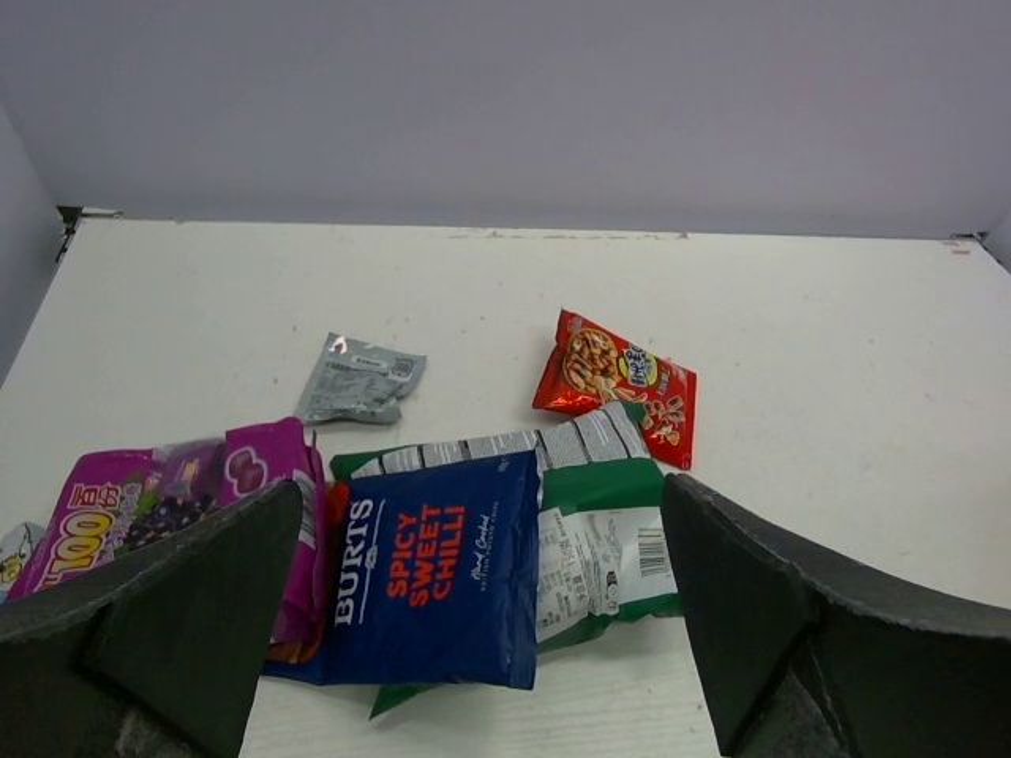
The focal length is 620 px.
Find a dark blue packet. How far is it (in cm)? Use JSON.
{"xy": [433, 607], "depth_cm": 33.9}
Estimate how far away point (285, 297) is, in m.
0.580
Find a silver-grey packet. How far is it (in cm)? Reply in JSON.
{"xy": [359, 379], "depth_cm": 51.4}
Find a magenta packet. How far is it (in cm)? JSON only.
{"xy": [124, 498], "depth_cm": 37.2}
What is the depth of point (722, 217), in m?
0.774
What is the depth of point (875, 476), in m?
0.542
